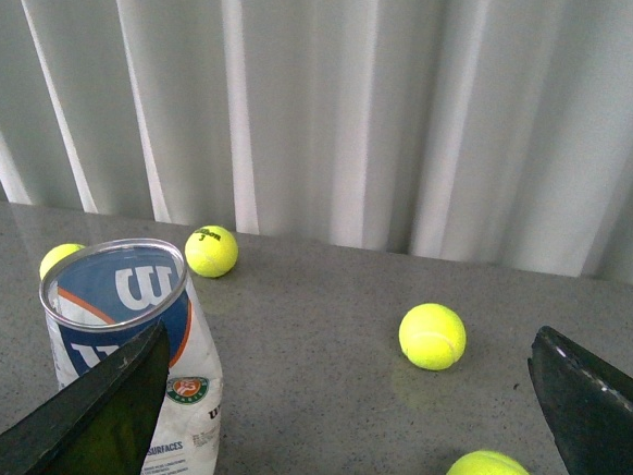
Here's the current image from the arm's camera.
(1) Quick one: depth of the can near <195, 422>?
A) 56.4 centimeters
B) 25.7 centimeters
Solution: B
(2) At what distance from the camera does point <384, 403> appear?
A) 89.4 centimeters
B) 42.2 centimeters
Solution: B
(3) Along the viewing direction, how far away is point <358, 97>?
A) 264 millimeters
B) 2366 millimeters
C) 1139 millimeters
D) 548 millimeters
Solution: D
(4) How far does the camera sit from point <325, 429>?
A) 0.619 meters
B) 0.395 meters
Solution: B
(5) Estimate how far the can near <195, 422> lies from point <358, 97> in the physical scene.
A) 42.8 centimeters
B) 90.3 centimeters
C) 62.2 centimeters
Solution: A
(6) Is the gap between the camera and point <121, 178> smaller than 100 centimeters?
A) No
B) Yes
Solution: B
